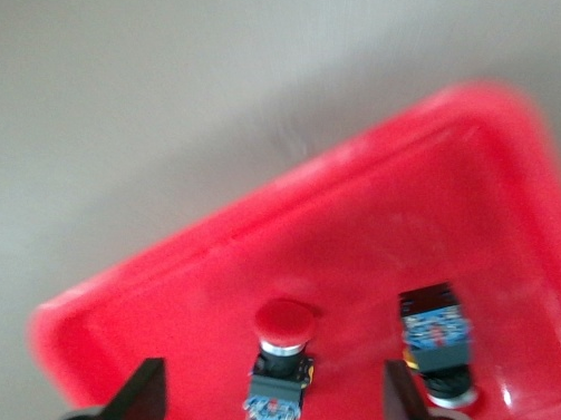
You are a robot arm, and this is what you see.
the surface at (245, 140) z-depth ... 26 cm
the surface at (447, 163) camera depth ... 24 cm
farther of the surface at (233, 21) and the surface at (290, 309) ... the surface at (290, 309)
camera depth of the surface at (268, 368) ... 29 cm
